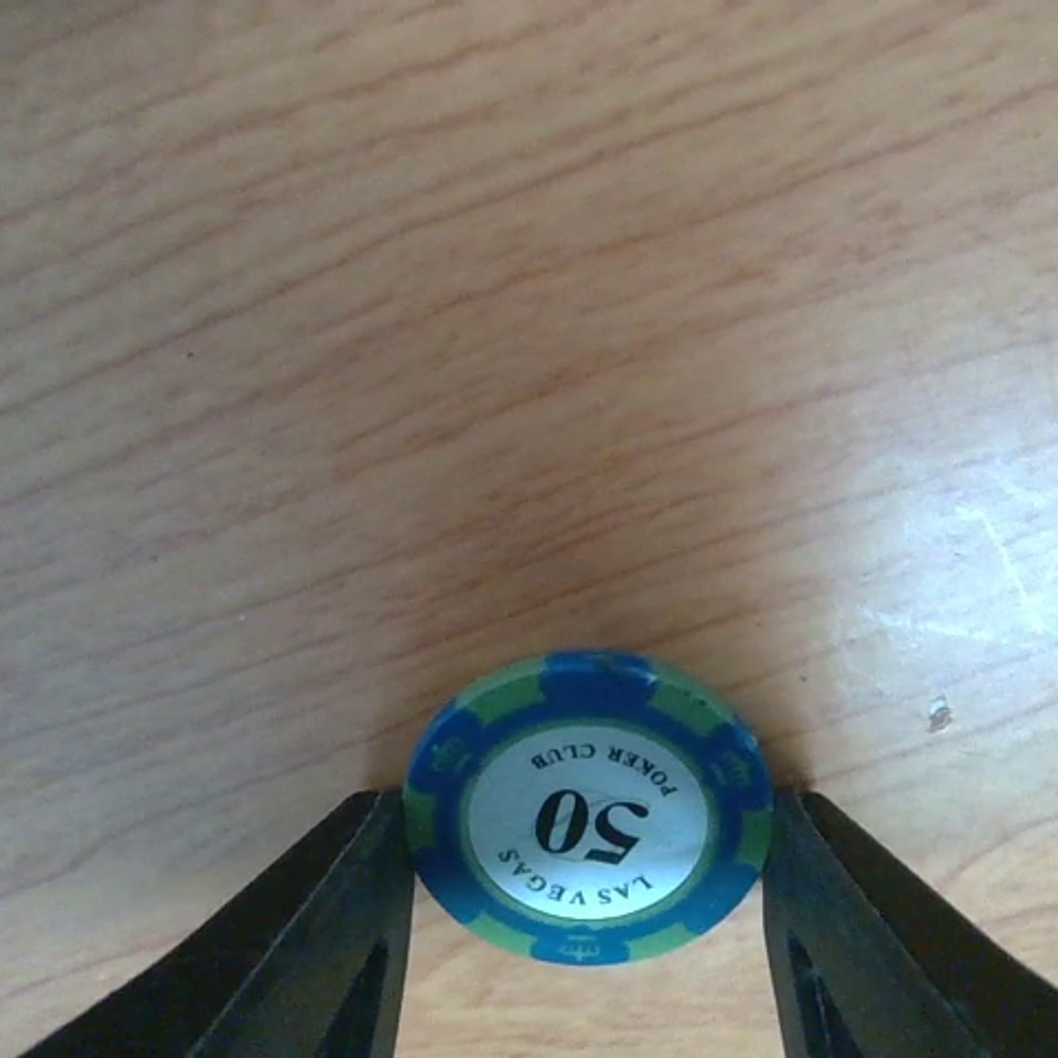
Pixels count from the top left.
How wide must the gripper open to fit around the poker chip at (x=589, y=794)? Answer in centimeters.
4
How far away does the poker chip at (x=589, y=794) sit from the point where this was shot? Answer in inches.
4
